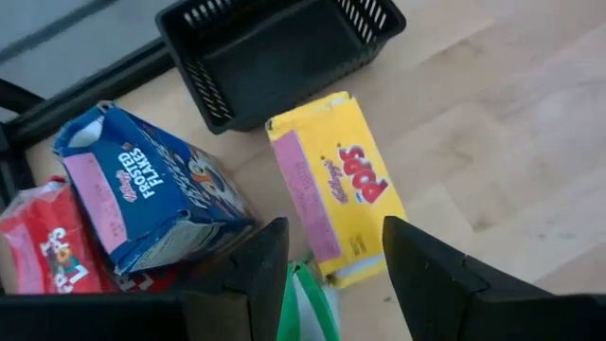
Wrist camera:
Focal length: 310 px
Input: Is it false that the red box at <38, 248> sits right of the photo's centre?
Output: yes
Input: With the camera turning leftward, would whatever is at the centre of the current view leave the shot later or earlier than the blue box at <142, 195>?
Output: earlier
